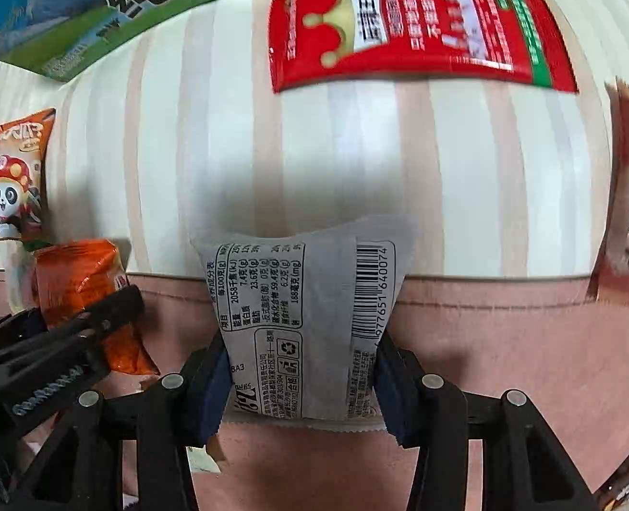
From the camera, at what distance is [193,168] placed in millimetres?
115

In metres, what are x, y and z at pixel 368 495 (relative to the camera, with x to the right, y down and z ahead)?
(0.030, 0.126, 0.116)

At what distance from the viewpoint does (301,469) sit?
12.5cm

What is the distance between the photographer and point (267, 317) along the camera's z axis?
0.327 feet

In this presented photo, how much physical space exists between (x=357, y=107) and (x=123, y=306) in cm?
13.2

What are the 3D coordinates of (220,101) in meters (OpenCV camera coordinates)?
(-0.040, -0.066, 0.110)

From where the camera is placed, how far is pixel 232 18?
10.7 cm

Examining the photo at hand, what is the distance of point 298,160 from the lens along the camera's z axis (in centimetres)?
10.6

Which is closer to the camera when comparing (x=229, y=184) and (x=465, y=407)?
(x=465, y=407)

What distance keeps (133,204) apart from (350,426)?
0.142m

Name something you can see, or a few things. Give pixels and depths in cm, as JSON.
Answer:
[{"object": "plain pink cloth", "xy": [519, 345], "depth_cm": 9.3}, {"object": "grey-white packet", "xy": [303, 320], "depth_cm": 9.9}]

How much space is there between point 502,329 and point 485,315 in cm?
1.1

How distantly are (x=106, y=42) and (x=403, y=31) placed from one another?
0.179 metres

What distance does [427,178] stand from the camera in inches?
3.76

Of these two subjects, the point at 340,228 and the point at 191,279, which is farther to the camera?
the point at 191,279

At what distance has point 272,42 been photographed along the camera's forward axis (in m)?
0.103

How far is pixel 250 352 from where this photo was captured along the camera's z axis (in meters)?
0.102
